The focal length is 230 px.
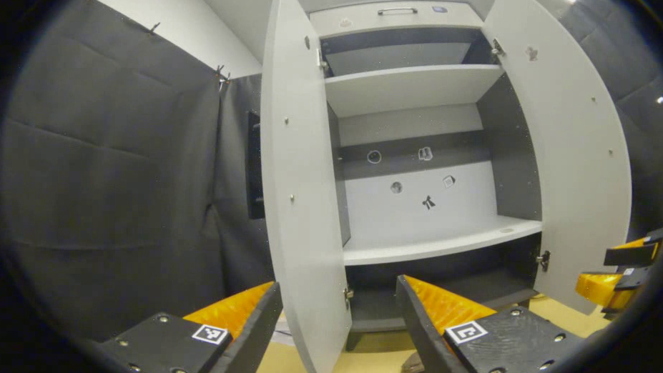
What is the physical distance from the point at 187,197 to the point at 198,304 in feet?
2.019

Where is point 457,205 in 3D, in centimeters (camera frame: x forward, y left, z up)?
(70.1, -43.1, -8.1)

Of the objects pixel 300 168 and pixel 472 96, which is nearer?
pixel 300 168

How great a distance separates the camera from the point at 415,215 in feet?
2.406

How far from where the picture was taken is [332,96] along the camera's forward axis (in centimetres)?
64.0

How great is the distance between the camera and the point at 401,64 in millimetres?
711

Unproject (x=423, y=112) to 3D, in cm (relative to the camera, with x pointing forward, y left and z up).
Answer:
(73.7, -33.5, 29.8)

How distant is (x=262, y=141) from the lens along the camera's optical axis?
0.238 meters

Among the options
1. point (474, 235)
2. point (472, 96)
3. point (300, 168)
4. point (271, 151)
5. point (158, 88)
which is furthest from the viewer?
point (158, 88)

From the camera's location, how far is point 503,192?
599 mm

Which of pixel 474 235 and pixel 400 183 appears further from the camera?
pixel 400 183

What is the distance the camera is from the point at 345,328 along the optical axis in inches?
17.33

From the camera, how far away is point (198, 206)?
3.427 feet

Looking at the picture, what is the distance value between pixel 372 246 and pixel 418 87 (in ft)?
1.789

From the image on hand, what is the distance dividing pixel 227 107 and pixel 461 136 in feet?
4.472

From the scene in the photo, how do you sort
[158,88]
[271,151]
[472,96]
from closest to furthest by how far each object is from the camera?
[271,151] → [472,96] → [158,88]

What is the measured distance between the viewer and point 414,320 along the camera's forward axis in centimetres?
9.9

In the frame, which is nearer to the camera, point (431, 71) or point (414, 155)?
point (431, 71)

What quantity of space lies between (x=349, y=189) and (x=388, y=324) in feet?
1.671

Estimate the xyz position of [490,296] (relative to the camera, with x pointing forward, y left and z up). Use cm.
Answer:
(43.6, -42.5, -35.1)

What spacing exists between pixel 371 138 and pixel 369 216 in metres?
0.308

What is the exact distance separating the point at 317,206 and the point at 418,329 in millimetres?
295

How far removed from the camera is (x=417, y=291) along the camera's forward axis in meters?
0.128
